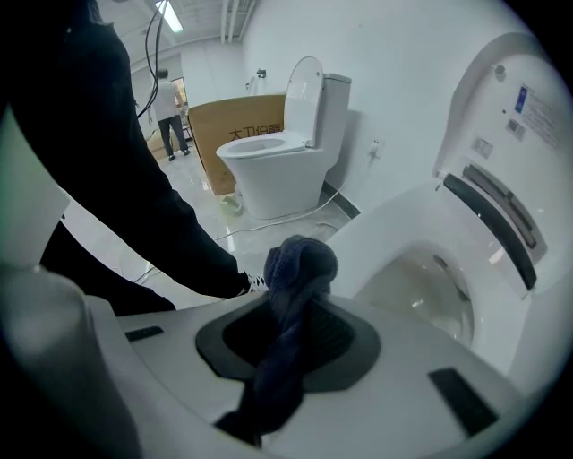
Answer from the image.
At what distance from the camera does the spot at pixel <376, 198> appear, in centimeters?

62.5

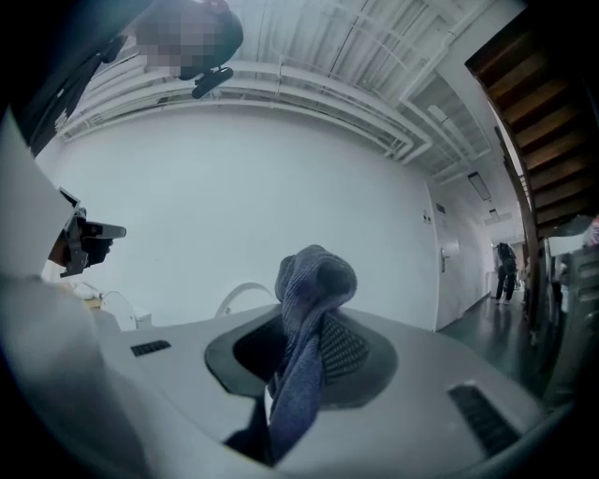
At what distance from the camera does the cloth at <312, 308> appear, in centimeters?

8.9

